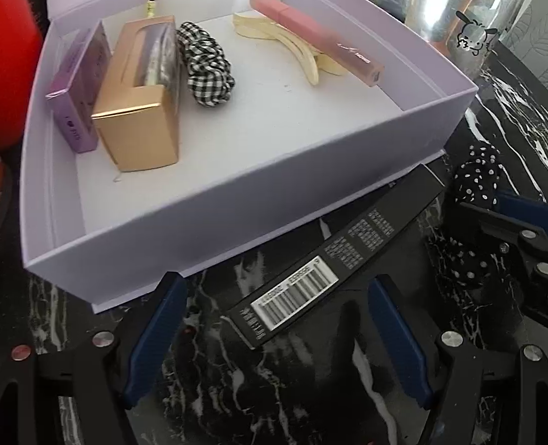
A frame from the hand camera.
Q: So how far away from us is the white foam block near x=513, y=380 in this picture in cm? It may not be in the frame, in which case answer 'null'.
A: null
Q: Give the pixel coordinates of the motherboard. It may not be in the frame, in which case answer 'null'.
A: null
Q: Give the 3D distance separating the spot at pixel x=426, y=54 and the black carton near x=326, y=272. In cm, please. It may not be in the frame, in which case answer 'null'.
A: 14.0 centimeters
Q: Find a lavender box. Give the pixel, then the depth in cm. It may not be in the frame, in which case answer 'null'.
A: x=226, y=197, 10.1 centimeters
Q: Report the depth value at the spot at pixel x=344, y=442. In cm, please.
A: 10.6 centimeters
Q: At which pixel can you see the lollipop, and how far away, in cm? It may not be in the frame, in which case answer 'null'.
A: null
